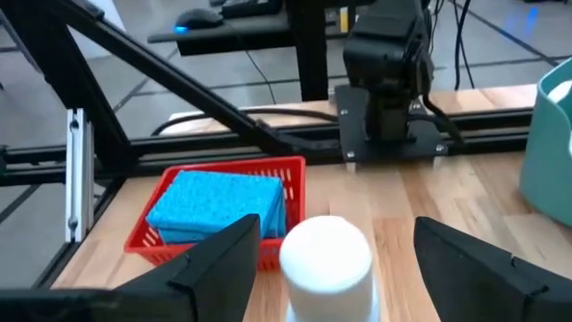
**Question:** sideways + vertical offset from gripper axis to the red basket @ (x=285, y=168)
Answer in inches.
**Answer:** Left 1.4 inches and down 2.1 inches.

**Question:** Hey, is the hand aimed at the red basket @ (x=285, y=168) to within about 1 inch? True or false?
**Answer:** False.

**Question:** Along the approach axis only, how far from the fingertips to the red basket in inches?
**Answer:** 8.6 inches.

